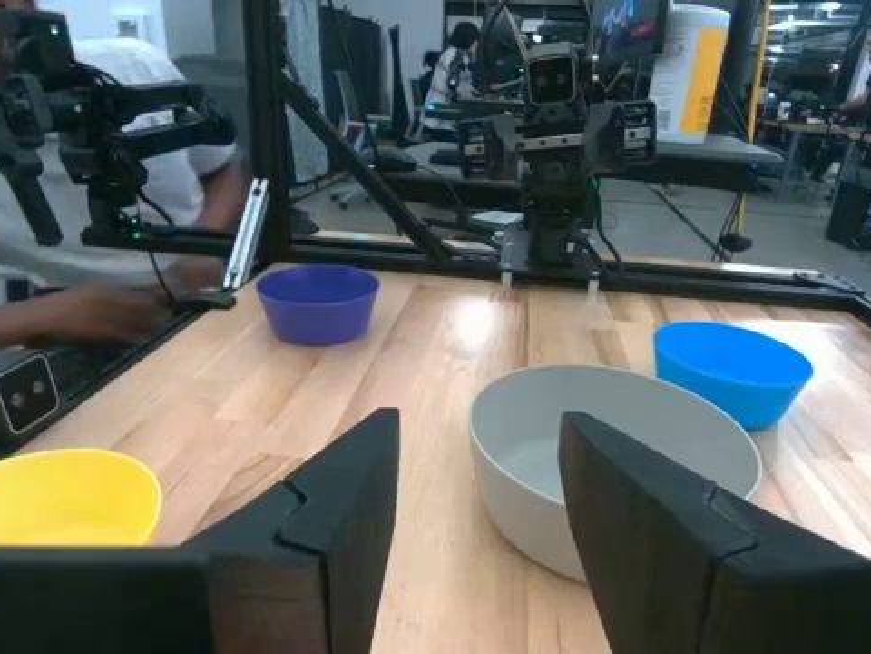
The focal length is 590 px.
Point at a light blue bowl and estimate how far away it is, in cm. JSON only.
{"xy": [717, 360], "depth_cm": 51.0}
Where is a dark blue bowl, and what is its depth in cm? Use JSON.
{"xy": [305, 287], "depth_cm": 61.3}
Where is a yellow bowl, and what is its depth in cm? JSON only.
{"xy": [60, 498], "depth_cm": 30.4}
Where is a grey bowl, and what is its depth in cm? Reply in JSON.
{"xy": [648, 407], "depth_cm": 38.8}
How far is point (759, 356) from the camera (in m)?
0.492
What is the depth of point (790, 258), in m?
3.457
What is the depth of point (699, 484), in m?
0.075
